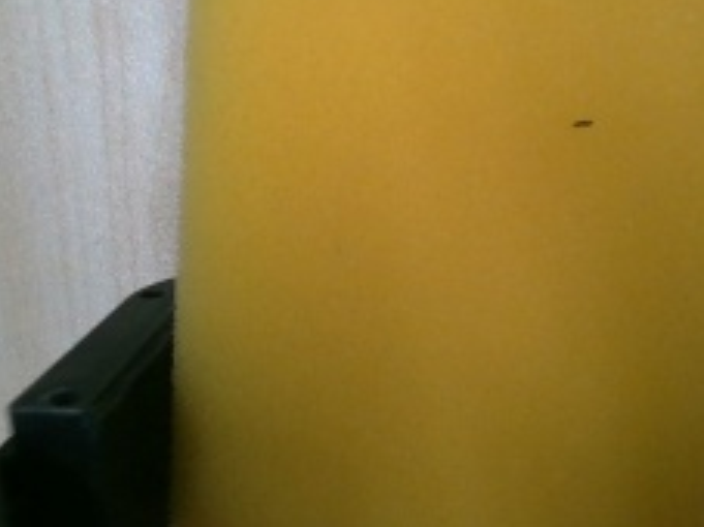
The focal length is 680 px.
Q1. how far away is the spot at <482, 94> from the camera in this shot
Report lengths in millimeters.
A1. It's about 61 mm away.

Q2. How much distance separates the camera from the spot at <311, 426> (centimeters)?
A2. Looks like 6.5 cm.

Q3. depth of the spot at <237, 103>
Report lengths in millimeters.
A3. The spot at <237, 103> sits about 65 mm away.

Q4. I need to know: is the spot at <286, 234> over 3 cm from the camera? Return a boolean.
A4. true

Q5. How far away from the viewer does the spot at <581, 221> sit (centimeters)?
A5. About 6.1 cm.

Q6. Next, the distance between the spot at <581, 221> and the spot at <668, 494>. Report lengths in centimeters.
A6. They're about 2.7 cm apart.

